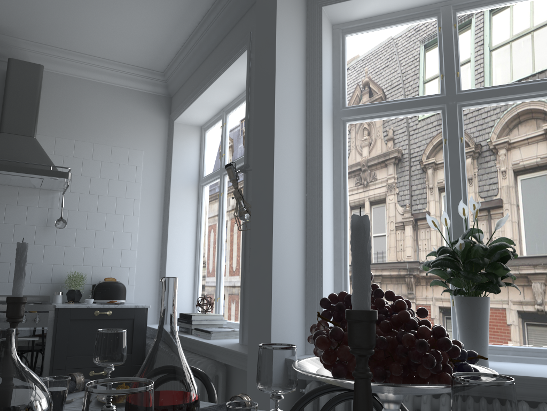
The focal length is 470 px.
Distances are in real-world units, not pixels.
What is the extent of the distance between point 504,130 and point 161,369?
2333 mm

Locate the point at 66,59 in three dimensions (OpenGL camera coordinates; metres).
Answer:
(-1.95, 1.37, -4.45)

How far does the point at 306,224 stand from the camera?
2.66 meters

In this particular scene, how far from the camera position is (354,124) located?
9.67 feet

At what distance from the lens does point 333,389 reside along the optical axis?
4.63ft

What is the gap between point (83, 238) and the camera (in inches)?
172

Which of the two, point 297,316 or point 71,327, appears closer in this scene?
point 297,316

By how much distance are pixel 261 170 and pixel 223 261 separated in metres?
1.99

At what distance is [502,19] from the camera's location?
270cm

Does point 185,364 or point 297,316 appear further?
point 297,316

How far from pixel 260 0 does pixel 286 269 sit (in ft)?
4.85

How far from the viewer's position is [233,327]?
3.88 m

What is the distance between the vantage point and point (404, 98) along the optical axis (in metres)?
2.83

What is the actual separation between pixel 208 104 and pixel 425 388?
13.1 feet

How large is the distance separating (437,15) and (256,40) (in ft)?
3.69

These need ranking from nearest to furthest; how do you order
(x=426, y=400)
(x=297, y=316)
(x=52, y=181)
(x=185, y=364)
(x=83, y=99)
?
(x=185, y=364) < (x=426, y=400) < (x=297, y=316) < (x=52, y=181) < (x=83, y=99)

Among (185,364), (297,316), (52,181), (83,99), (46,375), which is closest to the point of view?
(185,364)

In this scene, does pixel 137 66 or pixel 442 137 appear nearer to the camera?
pixel 442 137

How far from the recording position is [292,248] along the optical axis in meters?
2.51

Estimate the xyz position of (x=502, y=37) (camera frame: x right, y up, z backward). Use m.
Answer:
(1.30, 0.95, -2.68)

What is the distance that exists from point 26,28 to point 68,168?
4.28 feet

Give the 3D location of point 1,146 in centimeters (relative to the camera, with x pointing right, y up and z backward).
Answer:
(-219, 47, -381)

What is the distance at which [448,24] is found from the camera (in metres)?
2.78
